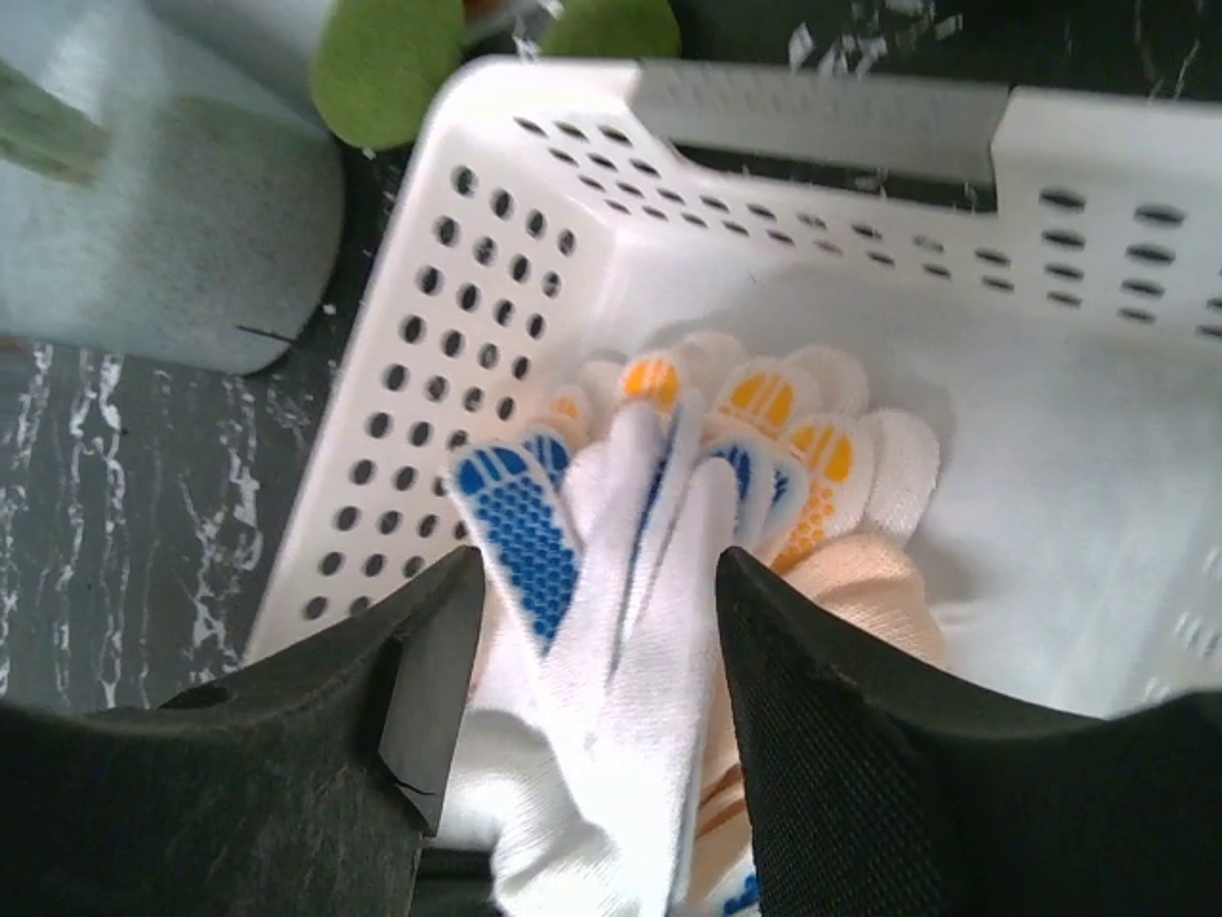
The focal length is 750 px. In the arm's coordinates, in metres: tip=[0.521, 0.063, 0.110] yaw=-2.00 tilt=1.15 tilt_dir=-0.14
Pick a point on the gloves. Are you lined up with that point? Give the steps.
Gloves: at (650, 516)
Spot straight below the gripper: (681, 574)
Gap right in the image ≈ -0.008 m
Gap up in the image ≈ 0.014 m
Image right, in the arm's axes = (cos(yaw), sin(yaw)) = (cos(-2.00), sin(-2.00)) = (-0.416, -0.909)
Image up, in the arm's axes = (-sin(yaw), cos(yaw)) = (0.909, -0.416)
Move = gap right * image right + gap up * image up = -0.008 * (-0.416, -0.909) + 0.014 * (0.909, -0.416) = (0.016, 0.001) m
New position = tip + move = (0.521, 0.063) + (0.016, 0.001) = (0.537, 0.064) m
Distance to move = sqrt(0.016^2 + 0.001^2) = 0.016 m
Lined up (within 0.02 m)? 0.016 < 0.02, so yes
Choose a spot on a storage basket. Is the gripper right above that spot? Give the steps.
Storage basket: at (554, 96)
Spot straight below the gripper: (681, 574)
Gap right in the image ≈ -0.016 m
Gap up in the image ≈ 0.115 m
Image right, in the arm's axes = (cos(yaw), sin(yaw)) = (cos(-2.00), sin(-2.00)) = (-0.416, -0.909)
Image up, in the arm's axes = (-sin(yaw), cos(yaw)) = (0.909, -0.416)
Move = gap right * image right + gap up * image up = -0.016 * (-0.416, -0.909) + 0.115 * (0.909, -0.416) = (0.111, -0.033) m
New position = tip + move = (0.521, 0.063) + (0.111, -0.033) = (0.632, 0.030) m
Distance to move = sqrt(0.111^2 + (-0.033)^2) = 0.116 m
Lined up (within 0.02 m)? 0.116 >= 0.02, so no
